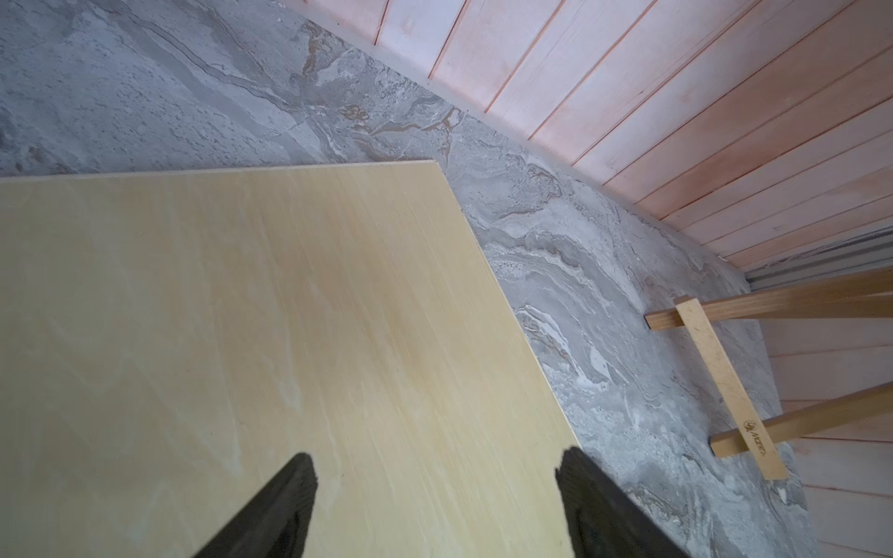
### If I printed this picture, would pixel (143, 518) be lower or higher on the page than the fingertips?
In the picture, pixel (143, 518) appears lower than the fingertips.

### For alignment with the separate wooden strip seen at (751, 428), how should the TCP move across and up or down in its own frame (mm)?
To line the gripper up with the separate wooden strip seen at (751, 428) in its own frame, it should move 320 millimeters right and 177 millimeters down.

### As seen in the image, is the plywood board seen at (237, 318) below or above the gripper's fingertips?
The plywood board seen at (237, 318) appears above the gripper's fingertips in the image.

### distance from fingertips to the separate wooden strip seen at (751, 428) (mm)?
About 399 millimeters from the separate wooden strip seen at (751, 428).

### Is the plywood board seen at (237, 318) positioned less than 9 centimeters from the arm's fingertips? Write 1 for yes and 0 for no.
0

